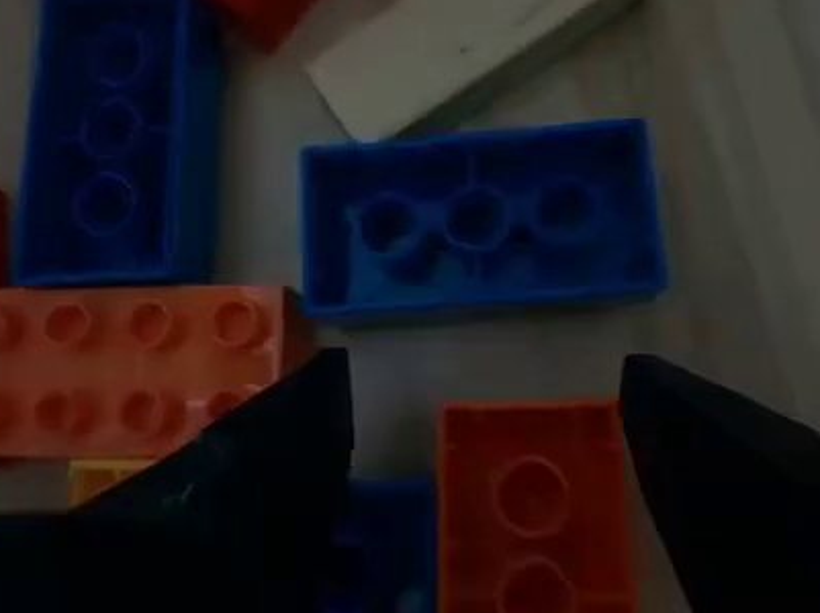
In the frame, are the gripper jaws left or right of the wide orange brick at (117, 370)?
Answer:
right
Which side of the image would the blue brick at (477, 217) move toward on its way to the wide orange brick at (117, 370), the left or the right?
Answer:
left
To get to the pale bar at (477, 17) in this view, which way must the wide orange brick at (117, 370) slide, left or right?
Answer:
right
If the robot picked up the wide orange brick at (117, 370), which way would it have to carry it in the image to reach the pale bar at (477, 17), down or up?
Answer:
up
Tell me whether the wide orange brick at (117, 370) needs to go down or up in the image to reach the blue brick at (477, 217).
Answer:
up
